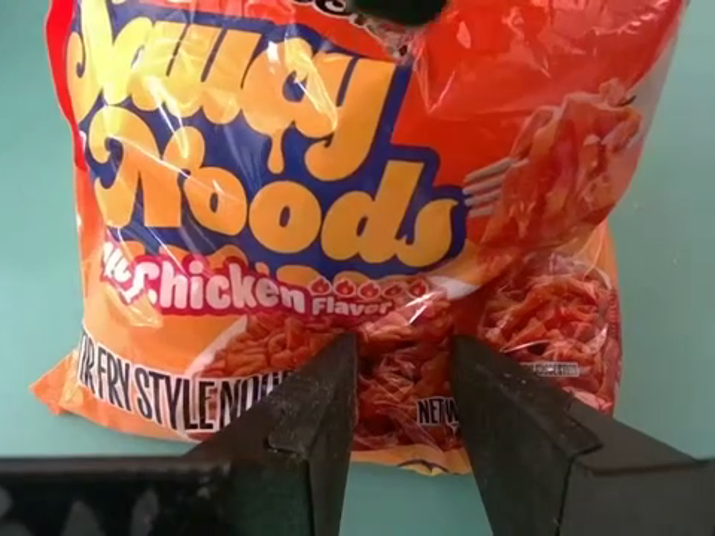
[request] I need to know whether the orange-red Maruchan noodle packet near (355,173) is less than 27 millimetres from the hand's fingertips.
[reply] nope
